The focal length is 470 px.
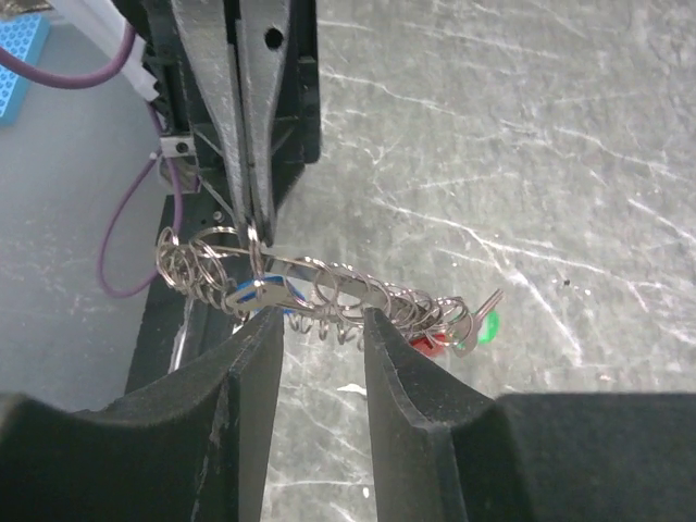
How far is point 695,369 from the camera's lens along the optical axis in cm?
38.9

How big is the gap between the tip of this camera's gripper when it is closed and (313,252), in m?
0.349

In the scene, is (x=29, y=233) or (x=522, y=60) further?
(x=29, y=233)

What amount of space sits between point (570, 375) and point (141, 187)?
0.507 meters

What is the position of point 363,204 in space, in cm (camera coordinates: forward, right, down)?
(50.5, 1.7, -6.0)

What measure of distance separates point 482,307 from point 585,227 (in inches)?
4.98

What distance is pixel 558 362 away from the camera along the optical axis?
41.1 centimetres

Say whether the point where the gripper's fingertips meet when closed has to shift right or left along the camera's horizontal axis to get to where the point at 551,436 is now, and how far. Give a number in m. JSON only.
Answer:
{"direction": "right", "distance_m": 0.022}

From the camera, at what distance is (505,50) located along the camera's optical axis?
1.772 feet

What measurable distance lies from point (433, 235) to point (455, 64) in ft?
0.715

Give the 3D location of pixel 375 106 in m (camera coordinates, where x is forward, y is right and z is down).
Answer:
(0.549, 0.032, -0.180)

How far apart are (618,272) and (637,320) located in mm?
45

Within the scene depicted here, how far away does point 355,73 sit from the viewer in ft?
1.877

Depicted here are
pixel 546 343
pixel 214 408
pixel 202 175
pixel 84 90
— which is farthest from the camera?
pixel 84 90

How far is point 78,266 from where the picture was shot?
54.6 centimetres

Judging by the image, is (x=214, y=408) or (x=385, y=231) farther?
(x=385, y=231)

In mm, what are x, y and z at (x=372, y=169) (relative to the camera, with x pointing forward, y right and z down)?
(518, 27, -101)

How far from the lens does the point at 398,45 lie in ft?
1.885

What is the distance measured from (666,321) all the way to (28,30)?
0.918m

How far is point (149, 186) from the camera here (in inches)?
22.31

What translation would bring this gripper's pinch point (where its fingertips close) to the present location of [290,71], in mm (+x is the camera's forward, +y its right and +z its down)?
(61, -17, -103)

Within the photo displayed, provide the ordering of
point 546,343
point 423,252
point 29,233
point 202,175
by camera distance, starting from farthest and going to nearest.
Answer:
1. point 29,233
2. point 423,252
3. point 546,343
4. point 202,175

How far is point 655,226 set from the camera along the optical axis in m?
0.437

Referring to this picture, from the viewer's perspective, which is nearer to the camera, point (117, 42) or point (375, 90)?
point (117, 42)

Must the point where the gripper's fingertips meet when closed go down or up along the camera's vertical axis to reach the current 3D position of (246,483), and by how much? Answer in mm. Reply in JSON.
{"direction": "down", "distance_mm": 23}

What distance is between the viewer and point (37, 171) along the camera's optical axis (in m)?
0.618

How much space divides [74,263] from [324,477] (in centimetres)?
38.1
